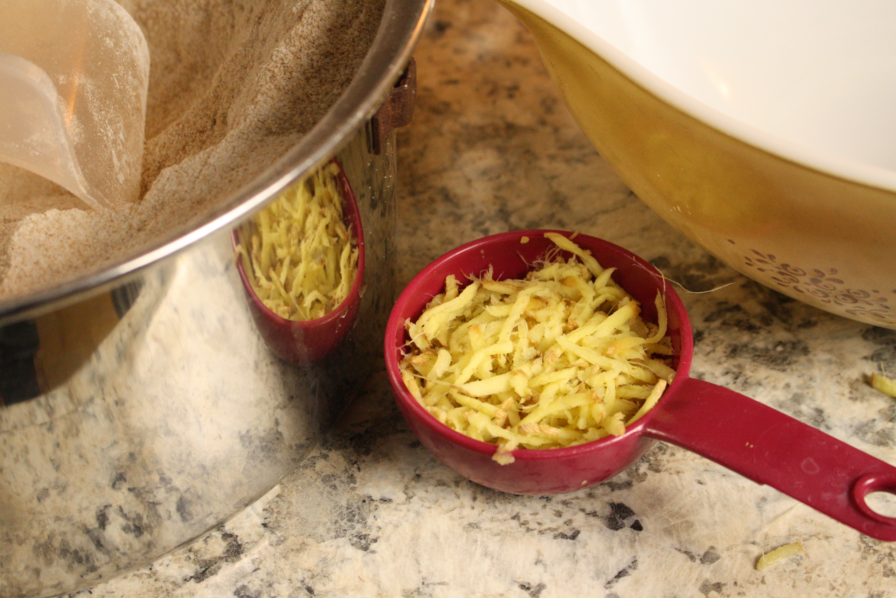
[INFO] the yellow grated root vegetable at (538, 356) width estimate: 0.068 meters
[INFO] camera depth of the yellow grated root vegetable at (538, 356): 0.306 meters
